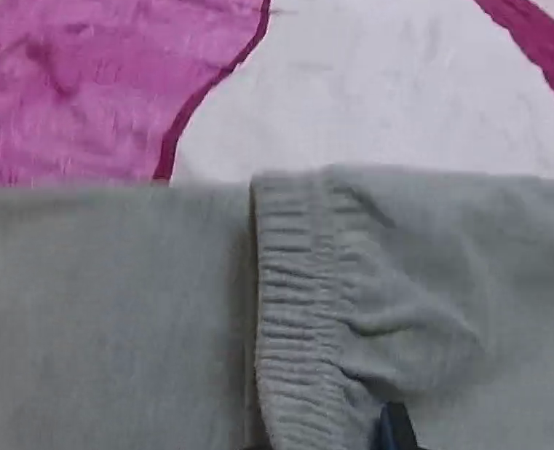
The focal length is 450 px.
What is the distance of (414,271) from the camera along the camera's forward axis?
5.38 inches

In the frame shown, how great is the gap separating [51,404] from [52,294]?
0.04 metres

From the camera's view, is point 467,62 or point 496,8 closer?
point 467,62

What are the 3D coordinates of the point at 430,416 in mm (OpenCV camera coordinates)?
(46, 57, 119)

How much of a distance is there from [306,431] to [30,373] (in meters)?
0.10

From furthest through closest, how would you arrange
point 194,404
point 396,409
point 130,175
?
point 130,175
point 194,404
point 396,409

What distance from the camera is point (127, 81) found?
0.904ft

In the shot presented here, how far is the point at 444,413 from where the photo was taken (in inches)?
4.72

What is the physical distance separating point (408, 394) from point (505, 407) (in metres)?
0.04

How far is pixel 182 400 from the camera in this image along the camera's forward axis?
0.13m

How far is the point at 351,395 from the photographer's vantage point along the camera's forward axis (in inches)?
4.32

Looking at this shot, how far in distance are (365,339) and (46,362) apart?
104mm

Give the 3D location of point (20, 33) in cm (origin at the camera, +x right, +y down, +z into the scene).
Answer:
(-24.1, -18.6, 33.9)

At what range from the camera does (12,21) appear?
37.9 centimetres

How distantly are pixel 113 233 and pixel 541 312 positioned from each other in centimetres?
16.8

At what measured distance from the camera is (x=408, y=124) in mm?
263

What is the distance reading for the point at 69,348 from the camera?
0.14 metres

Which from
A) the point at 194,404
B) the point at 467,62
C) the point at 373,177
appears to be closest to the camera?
the point at 194,404

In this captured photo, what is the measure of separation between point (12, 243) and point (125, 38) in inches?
10.14

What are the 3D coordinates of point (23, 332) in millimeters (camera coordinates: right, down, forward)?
(-91, 33, 136)

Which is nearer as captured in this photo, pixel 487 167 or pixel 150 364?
pixel 150 364

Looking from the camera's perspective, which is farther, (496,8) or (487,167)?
(496,8)

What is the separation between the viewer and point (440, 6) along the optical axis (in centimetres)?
49.9
